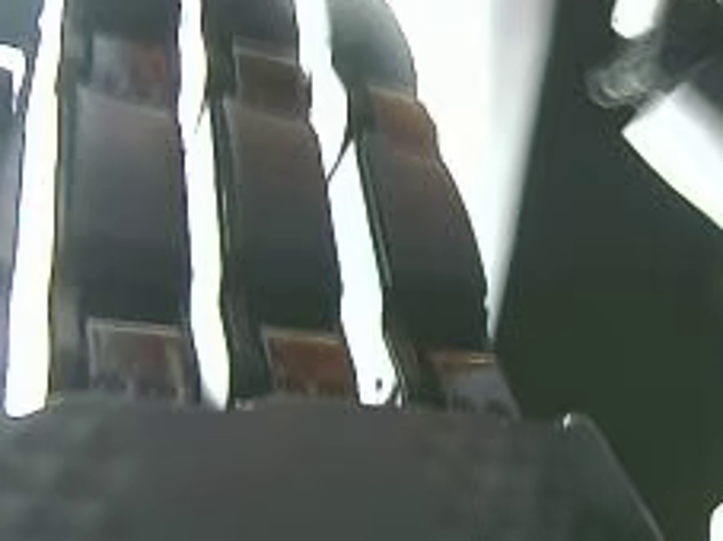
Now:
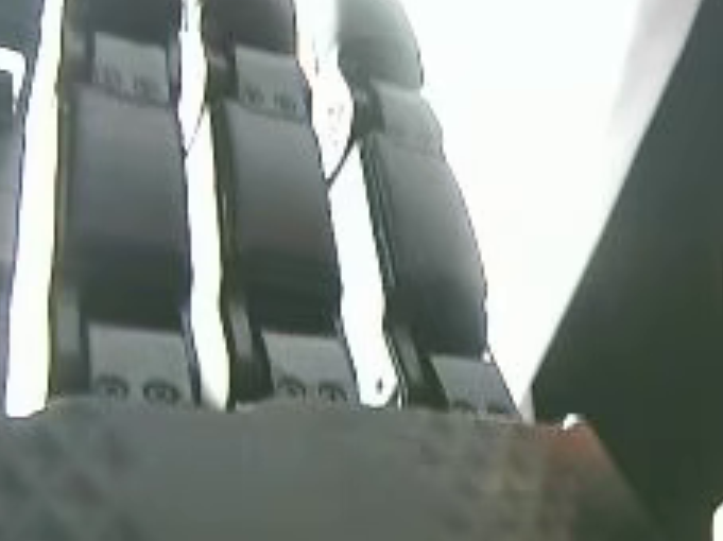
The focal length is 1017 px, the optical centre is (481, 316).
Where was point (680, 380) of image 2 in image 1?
[616, 372]
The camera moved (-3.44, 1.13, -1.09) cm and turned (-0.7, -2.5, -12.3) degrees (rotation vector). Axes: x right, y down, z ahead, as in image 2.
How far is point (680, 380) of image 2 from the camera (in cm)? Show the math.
Match in image 1: (616, 372)
Lens distortion: small
With the camera's turn undone = (616, 372) rotated by (0.7, 2.5, 12.3) degrees = (647, 392)
Parallax in x = 647 - 680 = -33 px
Pixels from centre = 647 - 481 = 166 px
Depth = (focal length * move right - pixels from centre * move ahead) / parallax = (1017 * (-3.44) - 166 * (-1.09)) / (-33) = (-3498.48 - (-180.94)) / (-33) = -3317.54 / (-33) = 100.5 cm
